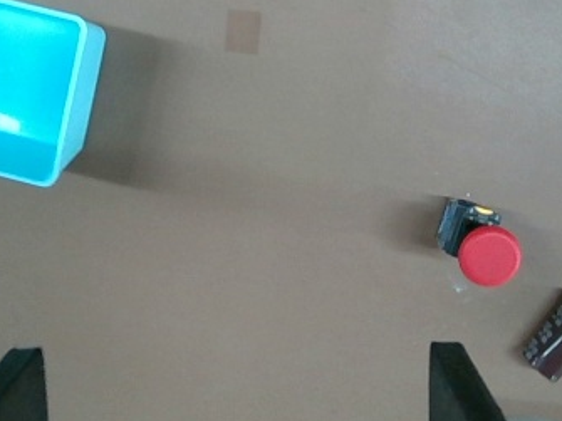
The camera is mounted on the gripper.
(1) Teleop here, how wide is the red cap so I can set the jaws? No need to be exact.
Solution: Around 38 mm.
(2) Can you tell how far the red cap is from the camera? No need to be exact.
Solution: Around 396 mm.
